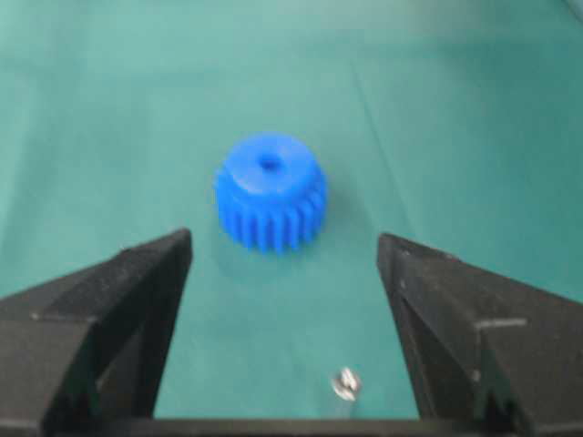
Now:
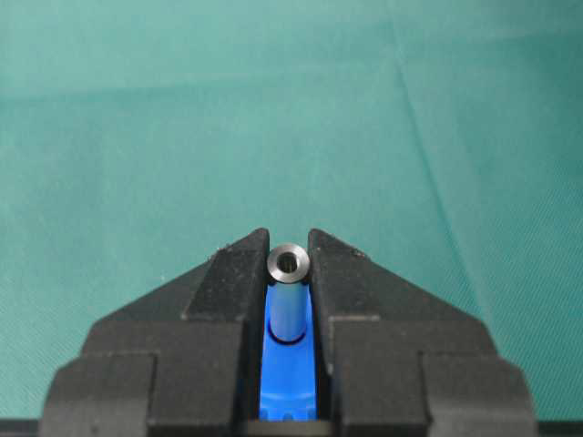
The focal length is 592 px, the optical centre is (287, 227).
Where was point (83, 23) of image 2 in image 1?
[133, 27]
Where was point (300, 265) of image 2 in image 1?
moved
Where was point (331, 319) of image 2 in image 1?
on the gripper
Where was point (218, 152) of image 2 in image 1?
[226, 100]
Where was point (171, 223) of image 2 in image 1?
[194, 137]
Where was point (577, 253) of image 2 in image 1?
[465, 157]
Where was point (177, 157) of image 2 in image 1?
[198, 102]
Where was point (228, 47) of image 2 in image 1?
[234, 43]
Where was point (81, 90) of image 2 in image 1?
[132, 65]
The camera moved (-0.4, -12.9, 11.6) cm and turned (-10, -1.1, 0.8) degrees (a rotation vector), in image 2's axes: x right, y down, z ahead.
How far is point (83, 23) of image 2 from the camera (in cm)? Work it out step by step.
In image 1: (133, 27)
Lens distortion: small
With the camera's turn undone = (133, 27) rotated by (10, 1.1, -0.8) degrees = (130, -93)
Parallax in y = -93 - 23 = -116 px
Pixels from centre = -93 - 227 = -320 px
Depth = (focal length · move down - pixels from centre · move ahead) / parallax = (592 · (-12.9) - (-320) · 11.6) / (-116) = (-7636.8 - (-3712)) / (-116) = -3924.8 / (-116) = 33.8 cm
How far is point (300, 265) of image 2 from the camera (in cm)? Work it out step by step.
In image 1: it moved, so can't triangulate
Estimated depth ≈ 14.0 cm
